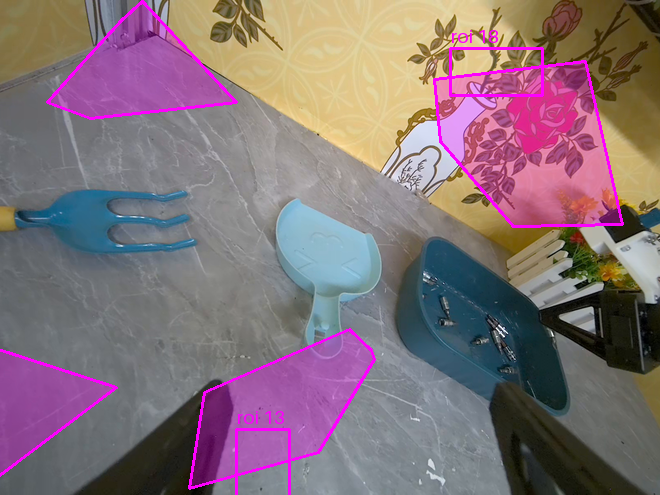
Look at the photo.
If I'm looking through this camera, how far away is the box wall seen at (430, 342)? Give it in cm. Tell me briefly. 30.7 cm.
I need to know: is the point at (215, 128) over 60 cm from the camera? No.
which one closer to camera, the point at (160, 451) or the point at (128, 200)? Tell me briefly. The point at (160, 451) sits closer.
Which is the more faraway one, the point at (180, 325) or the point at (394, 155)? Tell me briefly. the point at (394, 155)
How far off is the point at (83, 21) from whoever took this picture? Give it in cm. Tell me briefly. I'd say 40.4 cm.
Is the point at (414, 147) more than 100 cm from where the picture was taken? No.
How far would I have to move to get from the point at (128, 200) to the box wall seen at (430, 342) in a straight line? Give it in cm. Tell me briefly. ~34.6 cm
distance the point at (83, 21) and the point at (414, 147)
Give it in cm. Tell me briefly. Approximately 52.9 cm.
